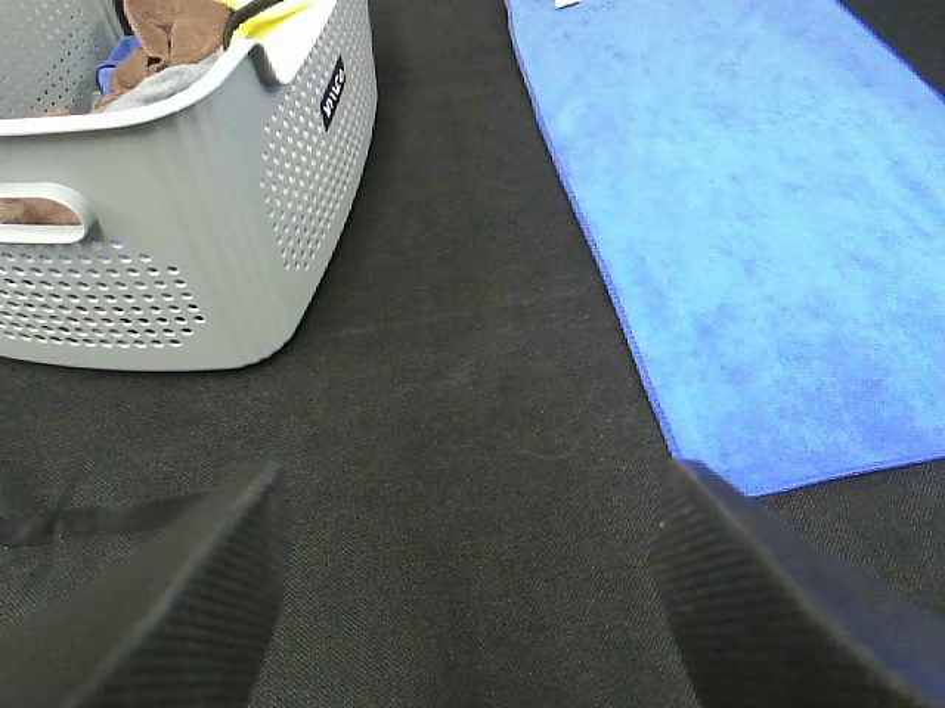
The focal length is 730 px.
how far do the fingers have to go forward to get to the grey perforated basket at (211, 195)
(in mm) ~262 mm
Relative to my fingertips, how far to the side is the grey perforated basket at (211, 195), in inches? 4.9 in to the left
